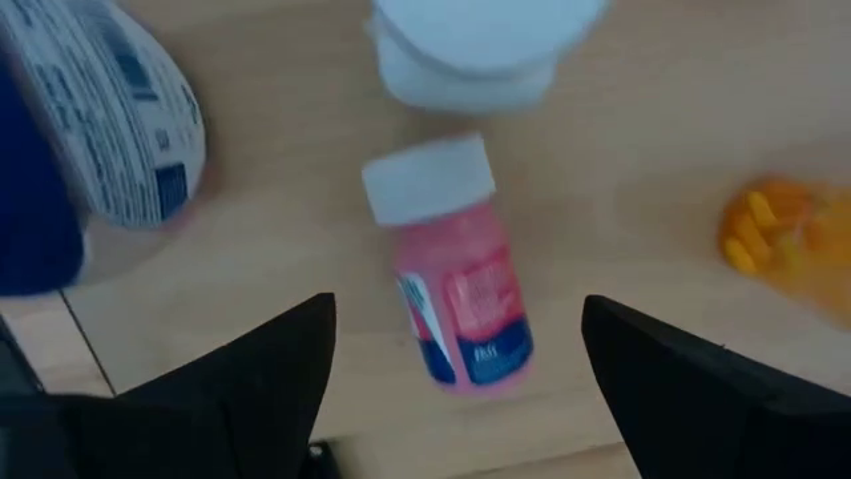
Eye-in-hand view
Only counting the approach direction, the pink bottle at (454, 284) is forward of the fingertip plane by 1.8 cm.
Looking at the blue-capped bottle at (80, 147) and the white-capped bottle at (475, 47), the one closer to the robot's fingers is the white-capped bottle.
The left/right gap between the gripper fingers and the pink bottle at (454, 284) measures 0.3 cm to the left.
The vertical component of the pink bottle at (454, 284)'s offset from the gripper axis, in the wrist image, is 0.1 cm up.
